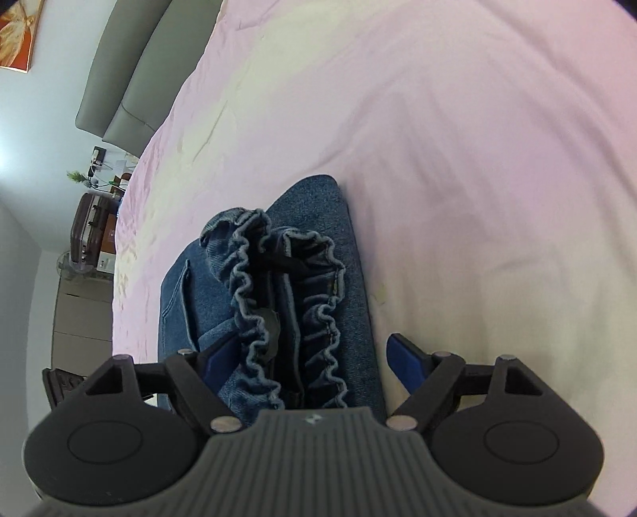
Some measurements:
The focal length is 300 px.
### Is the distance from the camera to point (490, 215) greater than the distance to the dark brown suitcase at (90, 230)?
Nope.

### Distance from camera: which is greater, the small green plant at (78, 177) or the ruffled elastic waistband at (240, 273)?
small green plant

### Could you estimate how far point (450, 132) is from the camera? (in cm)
14

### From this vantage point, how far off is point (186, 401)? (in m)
0.06

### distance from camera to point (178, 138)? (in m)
0.59

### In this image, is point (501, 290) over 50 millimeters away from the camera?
Yep.

